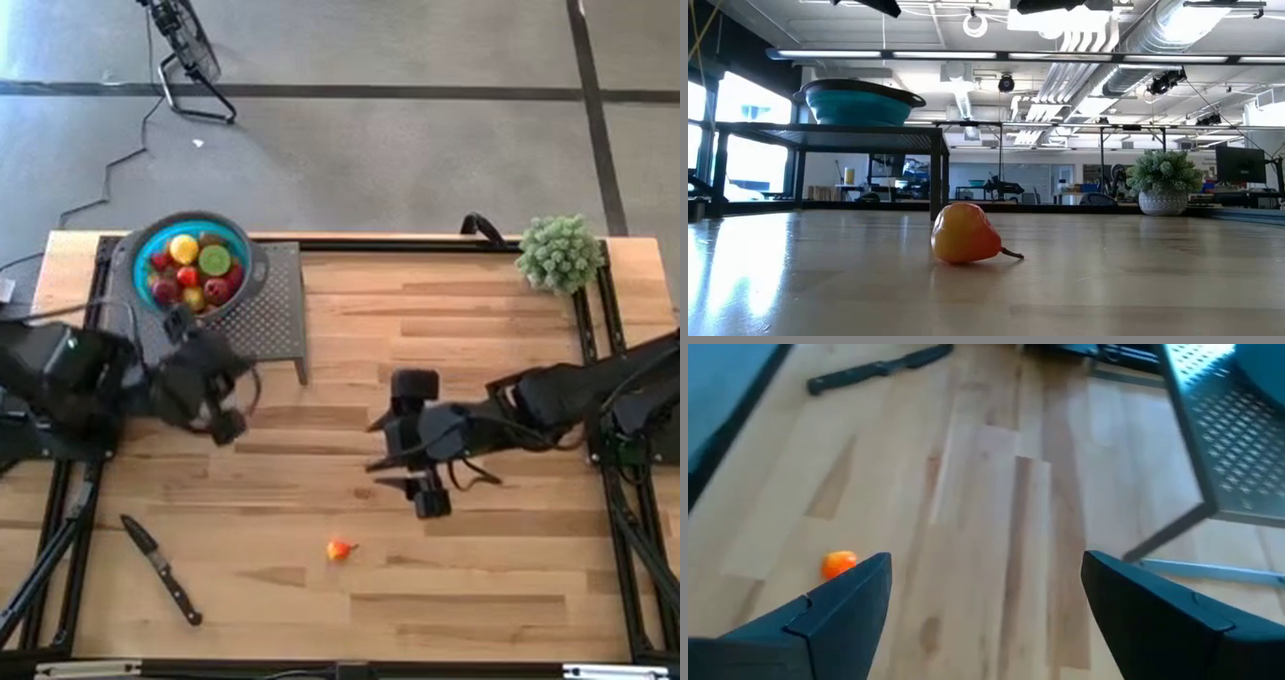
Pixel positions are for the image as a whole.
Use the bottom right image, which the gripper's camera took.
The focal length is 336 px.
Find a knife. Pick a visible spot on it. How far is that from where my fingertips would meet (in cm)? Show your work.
Where the fingertips would meet: pixel (994, 563), depth ≈ 10.9 cm
Knife: pixel (880, 368), depth ≈ 44.1 cm
Forward = object depth − fingertip depth = 44.1 − 10.9 = 33.2 cm
Right of the fingertips ≈ -11.8 cm
Down from the fingertips ≈ -20.1 cm
Total distance = √(forward² + right² + down²) = √(33.2² + (-11.8)² + (-20.1)²) = 40.6 cm
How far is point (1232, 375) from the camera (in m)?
0.325
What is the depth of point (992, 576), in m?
0.338
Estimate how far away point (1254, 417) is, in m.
0.299
